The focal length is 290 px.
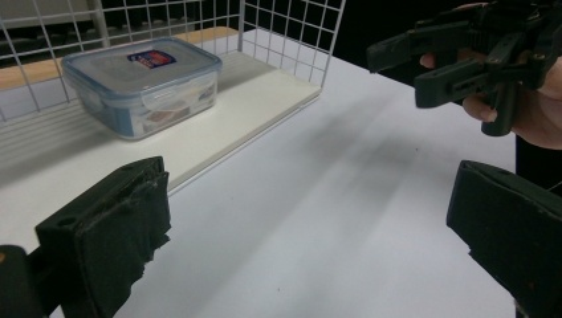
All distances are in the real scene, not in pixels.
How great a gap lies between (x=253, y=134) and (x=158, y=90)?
0.340ft

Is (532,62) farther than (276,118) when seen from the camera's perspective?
No

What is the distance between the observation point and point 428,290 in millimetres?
207

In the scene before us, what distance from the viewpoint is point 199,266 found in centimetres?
19.4

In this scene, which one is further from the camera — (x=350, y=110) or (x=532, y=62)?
(x=350, y=110)

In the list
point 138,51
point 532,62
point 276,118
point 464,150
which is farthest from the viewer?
point 464,150

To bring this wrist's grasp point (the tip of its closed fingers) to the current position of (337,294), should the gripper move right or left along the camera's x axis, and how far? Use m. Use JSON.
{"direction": "right", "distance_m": 0.028}

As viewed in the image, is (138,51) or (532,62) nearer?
(532,62)

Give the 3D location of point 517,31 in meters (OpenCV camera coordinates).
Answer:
(0.169, -0.092, 0.204)

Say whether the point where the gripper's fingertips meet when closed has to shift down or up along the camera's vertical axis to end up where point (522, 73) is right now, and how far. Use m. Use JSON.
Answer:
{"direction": "up", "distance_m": 0.061}

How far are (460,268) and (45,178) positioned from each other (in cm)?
32.6

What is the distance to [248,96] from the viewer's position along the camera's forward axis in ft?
1.169

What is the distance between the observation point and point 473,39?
234mm

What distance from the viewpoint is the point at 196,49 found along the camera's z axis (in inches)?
12.27

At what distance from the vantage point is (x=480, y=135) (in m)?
0.404

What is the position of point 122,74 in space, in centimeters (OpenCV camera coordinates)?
(-13.6, -7.2, 24.5)

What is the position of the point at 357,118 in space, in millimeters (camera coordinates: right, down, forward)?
(101, -54, 384)

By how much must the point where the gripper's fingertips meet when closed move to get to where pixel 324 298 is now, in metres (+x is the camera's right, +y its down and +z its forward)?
(0.019, 0.086, 0.077)

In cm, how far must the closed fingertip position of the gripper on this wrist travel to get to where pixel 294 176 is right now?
16.4

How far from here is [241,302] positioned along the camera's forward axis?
181 mm

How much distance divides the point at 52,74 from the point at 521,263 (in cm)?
45.5

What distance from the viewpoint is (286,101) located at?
0.362 m

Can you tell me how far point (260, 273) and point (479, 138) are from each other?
1.201 feet

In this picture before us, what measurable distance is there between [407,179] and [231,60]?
0.300 m

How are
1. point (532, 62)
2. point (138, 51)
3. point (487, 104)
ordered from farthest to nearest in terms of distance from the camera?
1. point (138, 51)
2. point (487, 104)
3. point (532, 62)

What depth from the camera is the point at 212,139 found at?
11.03 inches

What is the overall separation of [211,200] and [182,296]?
0.079 meters
